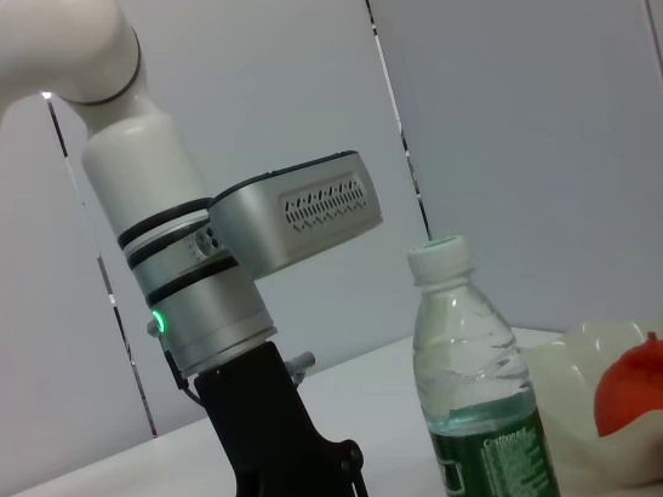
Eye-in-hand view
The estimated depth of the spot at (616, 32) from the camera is 24.1 inches.
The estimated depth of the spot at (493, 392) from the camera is 14.6 inches.
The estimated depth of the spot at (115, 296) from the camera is 33.2 inches.
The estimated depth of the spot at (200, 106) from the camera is 33.9 inches.
